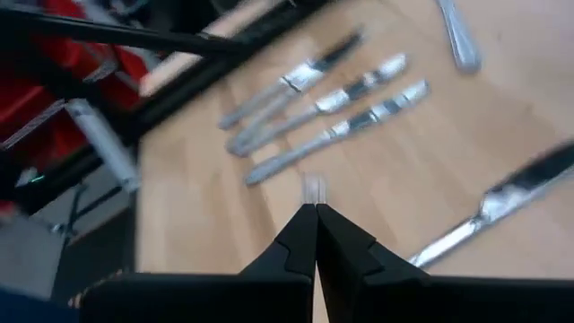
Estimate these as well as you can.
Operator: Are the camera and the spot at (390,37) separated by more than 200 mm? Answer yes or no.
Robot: yes
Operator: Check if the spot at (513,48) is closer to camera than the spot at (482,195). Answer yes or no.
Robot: no
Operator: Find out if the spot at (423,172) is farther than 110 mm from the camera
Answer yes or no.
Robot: yes
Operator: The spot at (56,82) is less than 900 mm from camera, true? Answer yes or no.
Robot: yes
